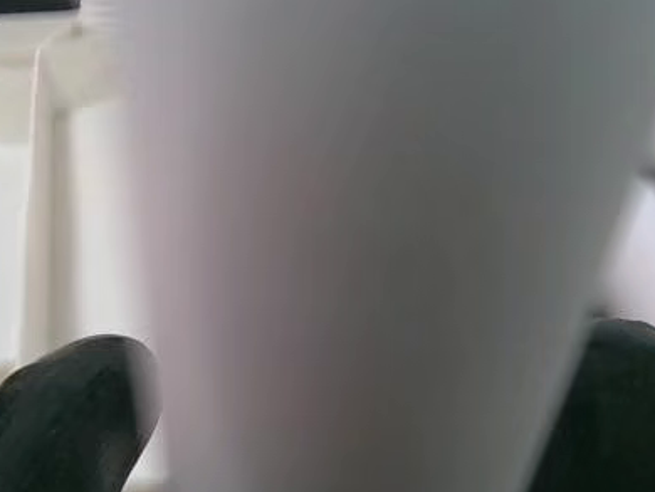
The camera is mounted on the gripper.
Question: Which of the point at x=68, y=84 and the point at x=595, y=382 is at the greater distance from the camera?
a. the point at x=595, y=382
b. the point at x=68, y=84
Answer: b

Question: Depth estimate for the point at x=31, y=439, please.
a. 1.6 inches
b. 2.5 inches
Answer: b

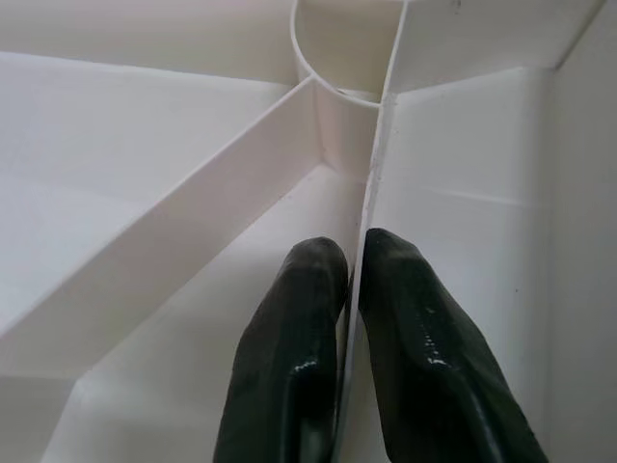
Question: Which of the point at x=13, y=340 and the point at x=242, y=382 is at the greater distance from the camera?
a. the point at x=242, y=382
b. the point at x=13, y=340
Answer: b

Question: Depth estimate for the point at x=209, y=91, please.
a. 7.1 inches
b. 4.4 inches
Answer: a

